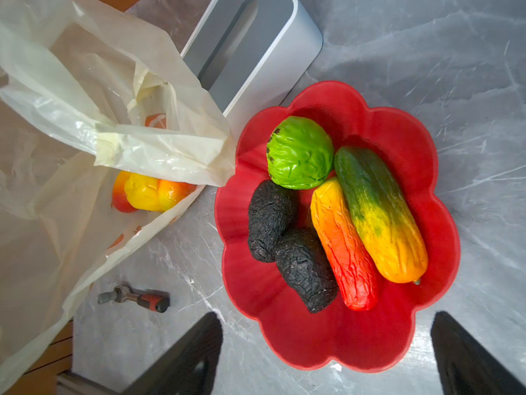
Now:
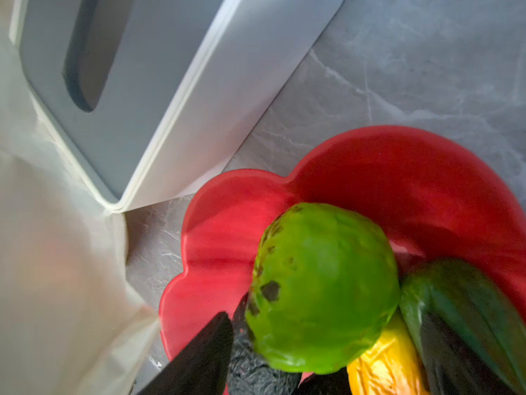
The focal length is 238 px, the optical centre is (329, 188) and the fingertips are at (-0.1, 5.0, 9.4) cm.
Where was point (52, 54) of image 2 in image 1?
[194, 68]
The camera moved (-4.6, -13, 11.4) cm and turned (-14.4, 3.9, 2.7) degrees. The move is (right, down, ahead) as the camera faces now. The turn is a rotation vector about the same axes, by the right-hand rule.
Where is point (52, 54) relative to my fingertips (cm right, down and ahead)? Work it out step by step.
Match in image 1: (194, 68)
Lens distortion: small
Without the rotation = (194, 68) rotated by (14.4, -3.9, -2.7) degrees = (135, -20)
Disparity in x = 135 - 52 = 83 px
Pixels from centre = 135 - 329 = -194 px
Depth = (focal length × move right - pixels from centre × move ahead) / disparity = (238 × (-4.6) - (-194) × 11.4) / 83 = (-1094.8 - (-2211.6)) / 83 = 1116.8 / 83 = 13.5 cm
Right of the camera ≈ -15.8 cm
Down from the camera ≈ -7.2 cm
From the fingertips = (right, down, depth) - fingertips = (-15.8, -7.2, 13.5) - (-0.1, 5.0, 9.4) = (-15.7, -12.2, 4.1) cm
Between the fingers? no
